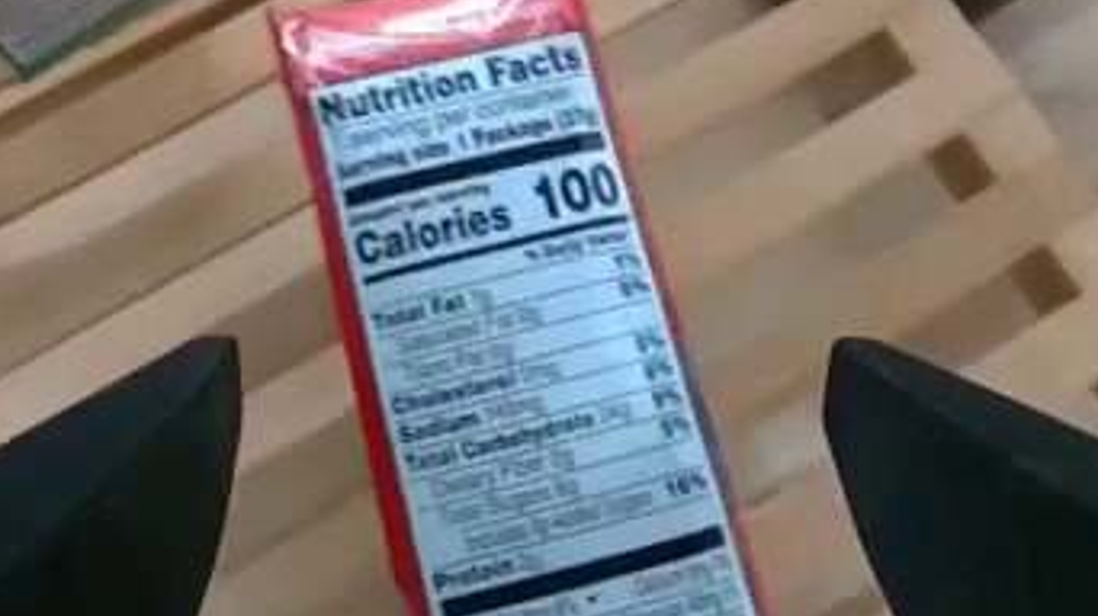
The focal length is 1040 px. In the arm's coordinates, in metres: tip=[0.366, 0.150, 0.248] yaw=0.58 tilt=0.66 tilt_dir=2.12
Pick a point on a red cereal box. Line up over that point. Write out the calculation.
Red cereal box: pixel (537, 376)
Where the gripper would land: (534, 409)
Offset right in the image: about 0.001 m
Offset up in the image: about 0.003 m
Image right, in the arm's axes = (cos(yaw), sin(yaw)) = (cos(0.58), sin(0.58)) = (0.836, 0.548)
Image up, in the arm's axes = (-sin(yaw), cos(yaw)) = (-0.548, 0.836)
Move = offset right * image right + offset up * image up = 0.001 * (0.836, 0.548) + 0.003 * (-0.548, 0.836) = (-0.001, 0.003) m
New position = tip + move = (0.366, 0.150) + (-0.001, 0.003) = (0.365, 0.153) m
Distance to move = sqrt((-0.001)^2 + 0.003^2) = 0.003 m
Lined up already (within 0.02 m)? 0.003 < 0.02, so yes
